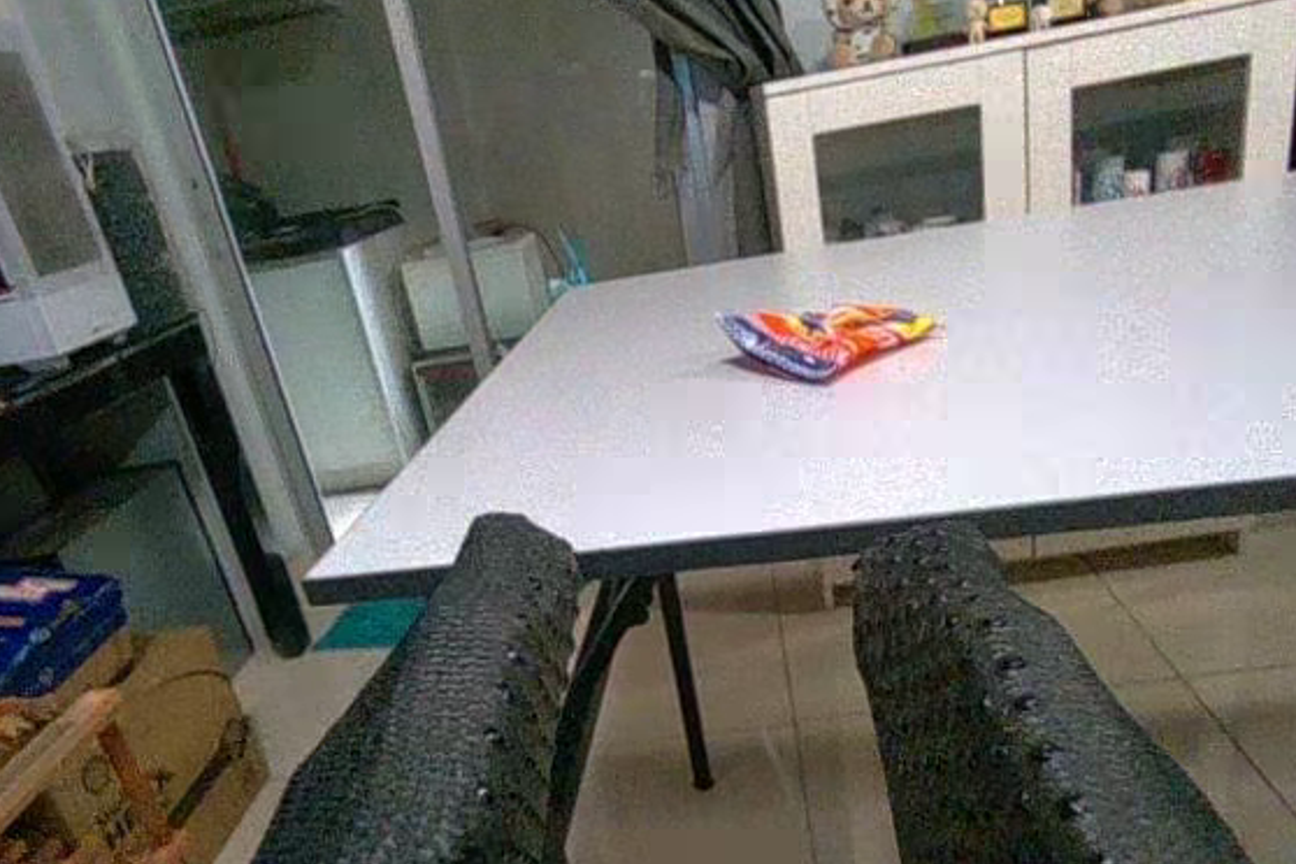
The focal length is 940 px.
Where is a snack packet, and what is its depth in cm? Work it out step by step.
Location: (814, 344)
Opposite edges: (742, 349), (924, 335)
Size in pixels = sqrt((924 - 742)^2 + (349 - 335)^2) = 183 px
True size: about 12.5 cm
Depth = focal length * true size / size in pixels = 940 * 12.5 / 183 = 64.2 cm
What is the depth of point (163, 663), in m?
1.205
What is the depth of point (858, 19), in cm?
144.2
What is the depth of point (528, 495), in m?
0.528
